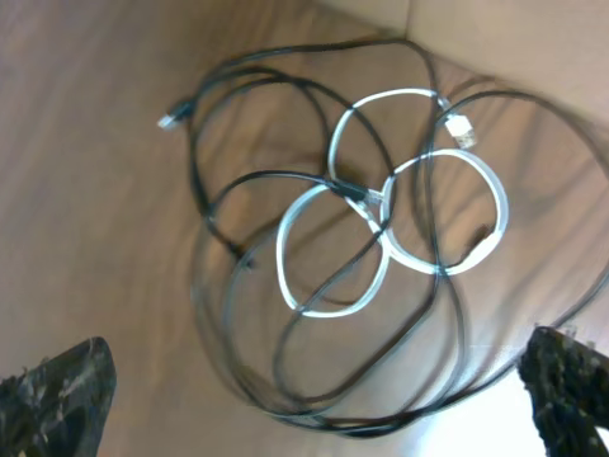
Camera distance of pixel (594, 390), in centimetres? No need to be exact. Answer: ~7 centimetres.
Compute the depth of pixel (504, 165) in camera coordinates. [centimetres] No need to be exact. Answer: ~34 centimetres.
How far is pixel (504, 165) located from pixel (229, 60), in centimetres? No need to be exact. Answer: ~26 centimetres.
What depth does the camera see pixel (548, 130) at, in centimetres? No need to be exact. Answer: ~33 centimetres.
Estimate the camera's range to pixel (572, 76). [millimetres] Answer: ~291 millimetres.
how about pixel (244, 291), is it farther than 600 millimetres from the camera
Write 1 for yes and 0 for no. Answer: 0
